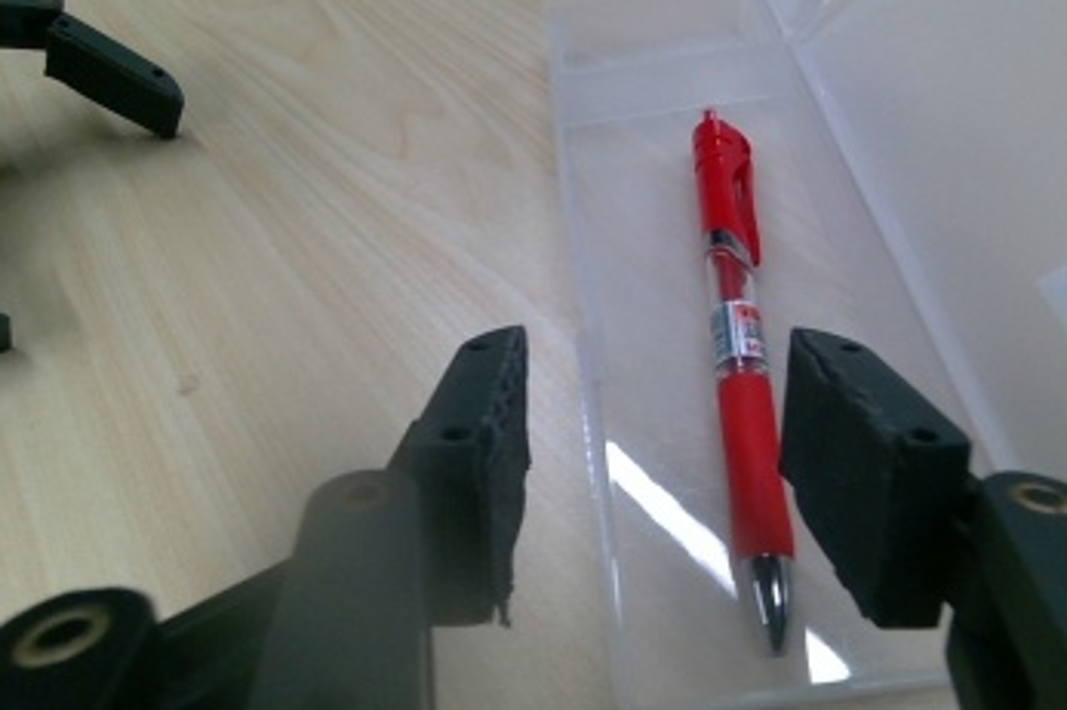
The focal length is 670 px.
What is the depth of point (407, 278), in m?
0.18
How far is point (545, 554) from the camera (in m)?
0.14
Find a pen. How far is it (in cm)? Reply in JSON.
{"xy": [724, 167], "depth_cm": 17.9}
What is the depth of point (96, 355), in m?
0.18
